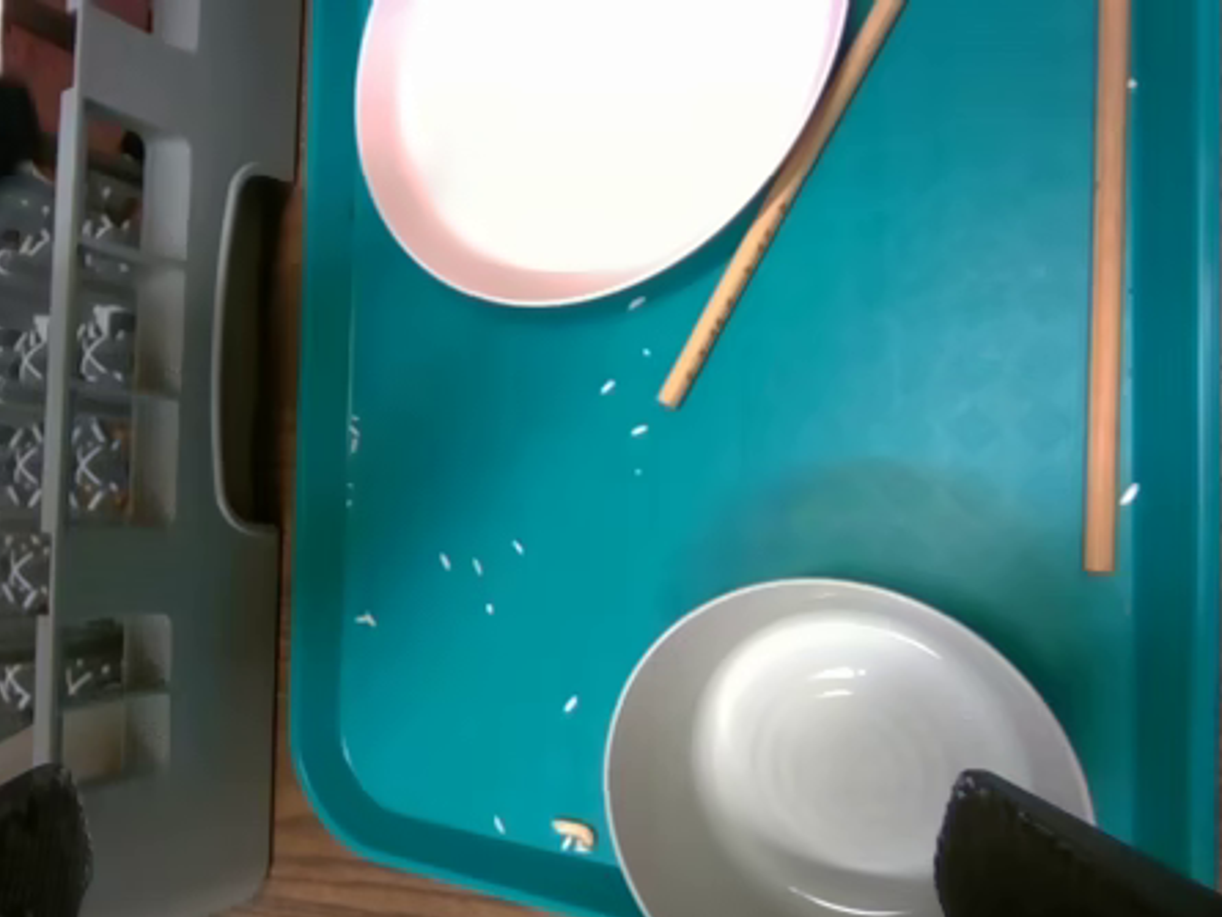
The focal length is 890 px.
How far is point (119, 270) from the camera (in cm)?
33.8
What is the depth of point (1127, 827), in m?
0.230
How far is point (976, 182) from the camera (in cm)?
25.4
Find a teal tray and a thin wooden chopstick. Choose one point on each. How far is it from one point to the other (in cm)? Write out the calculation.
Teal tray: pixel (866, 454), depth: about 26.7 cm
Thin wooden chopstick: pixel (800, 163), depth: about 27.7 cm
Gap in the image plane: about 9.3 cm
Depth gap = 27.7 - 26.7 = 1.0 cm
Straight-line distance = sqrt(gap in the image plane^2 + depth gap^2) = sqrt(9.3^2 + 1.0^2) = 9.4 cm
